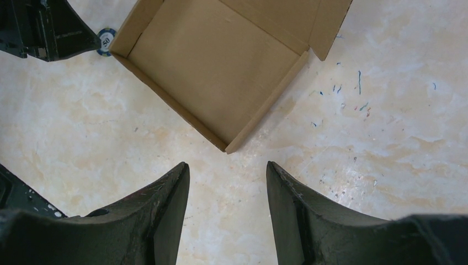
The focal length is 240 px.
If every pixel's x were replaced by width minus x, which side would the blue-and-white poker chip at pixel (106, 34) land on, right or left? Answer: right
If someone wants the gripper to touch the blue-and-white poker chip at pixel (106, 34), which way, left or right, should they move it in the camera's view? Answer: left
